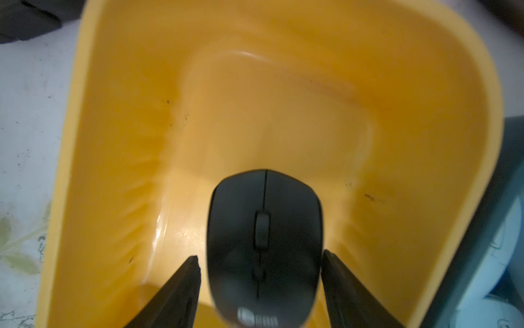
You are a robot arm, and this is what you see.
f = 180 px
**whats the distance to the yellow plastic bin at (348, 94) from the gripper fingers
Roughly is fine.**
12 cm

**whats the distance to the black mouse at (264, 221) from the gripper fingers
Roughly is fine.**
3 cm

